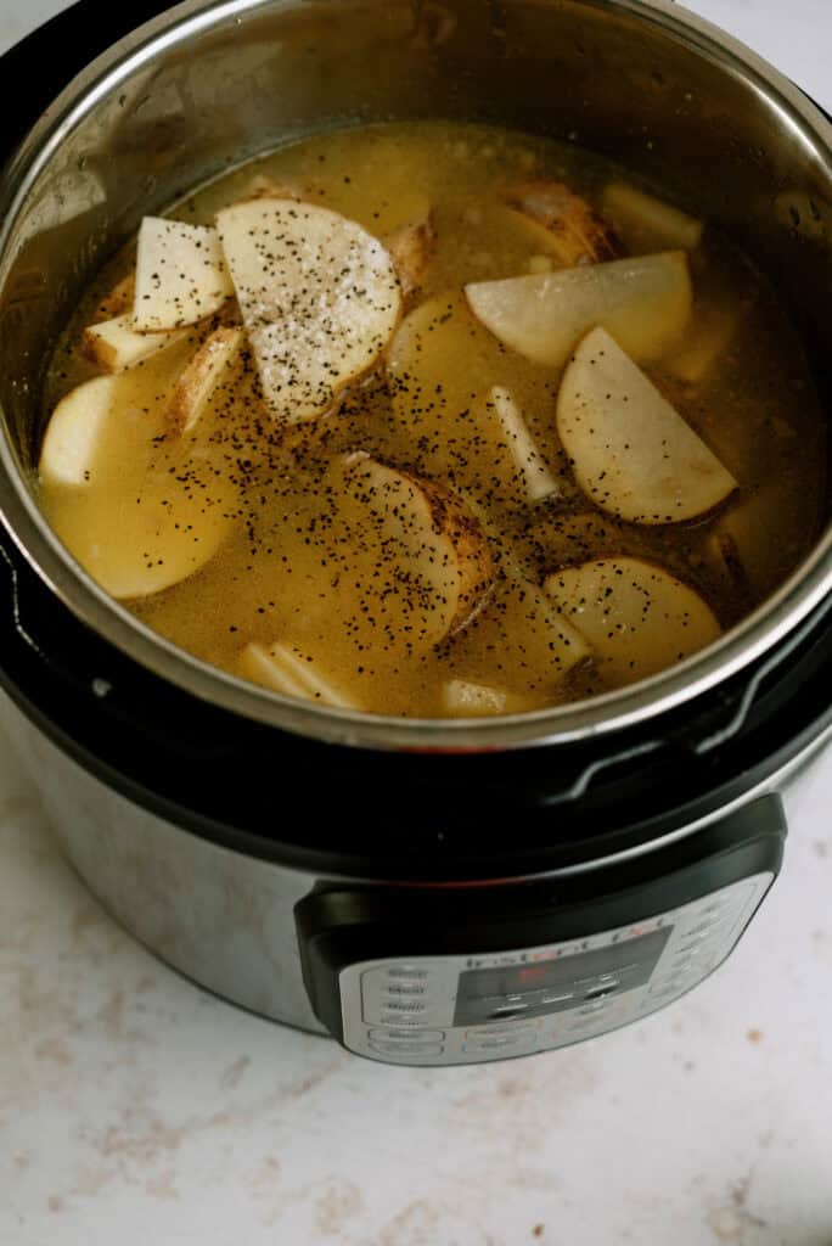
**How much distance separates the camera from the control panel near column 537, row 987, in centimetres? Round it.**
67 cm

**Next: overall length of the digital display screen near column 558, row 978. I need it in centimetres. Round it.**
7 cm

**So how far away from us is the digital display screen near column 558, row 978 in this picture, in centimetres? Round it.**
67 cm

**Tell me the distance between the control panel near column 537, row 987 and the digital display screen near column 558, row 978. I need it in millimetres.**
7 mm

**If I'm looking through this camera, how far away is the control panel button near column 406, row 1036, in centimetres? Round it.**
70 cm

